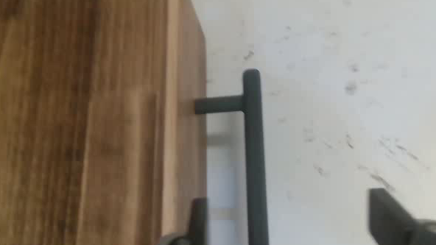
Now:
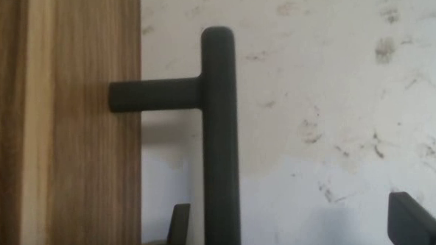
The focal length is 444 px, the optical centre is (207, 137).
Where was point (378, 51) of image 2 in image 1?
[347, 88]
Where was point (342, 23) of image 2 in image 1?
[325, 73]
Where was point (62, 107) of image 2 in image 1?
[179, 100]
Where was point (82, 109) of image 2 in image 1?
[185, 106]
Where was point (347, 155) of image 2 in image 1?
[332, 148]
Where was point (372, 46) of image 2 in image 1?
[343, 85]
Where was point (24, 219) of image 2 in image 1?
[167, 142]
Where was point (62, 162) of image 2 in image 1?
[179, 124]
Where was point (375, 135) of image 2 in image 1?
[348, 135]
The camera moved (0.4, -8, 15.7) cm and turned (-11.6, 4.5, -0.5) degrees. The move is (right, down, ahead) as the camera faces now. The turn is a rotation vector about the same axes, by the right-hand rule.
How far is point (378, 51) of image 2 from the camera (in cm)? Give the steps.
Match in image 1: (347, 88)
Lens distortion: small
Corrected for the turn = (347, 88) rotated by (11.6, -4.5, 0.5) degrees = (315, -3)
Disparity in x = 315 - 378 = -63 px
Pixels from centre = 315 - 207 = 108 px
Depth = (focal length * move right - pixels from centre * move ahead) / disparity = (444 * 0.4 - 108 * 15.7) / (-63) = (177.6 - 1695.6) / (-63) = -1518 / (-63) = 24.1 cm
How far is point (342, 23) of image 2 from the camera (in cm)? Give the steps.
Match in image 1: (325, 73)
Lens distortion: small
Corrected for the turn = (325, 73) rotated by (11.6, -4.5, 0.5) degrees = (294, -20)
Disparity in x = 294 - 342 = -48 px
Pixels from centre = 294 - 207 = 87 px
Depth = (focal length * move right - pixels from centre * move ahead) / disparity = (444 * 0.4 - 87 * 15.7) / (-48) = (177.6 - 1365.9) / (-48) = -1188.3 / (-48) = 24.8 cm
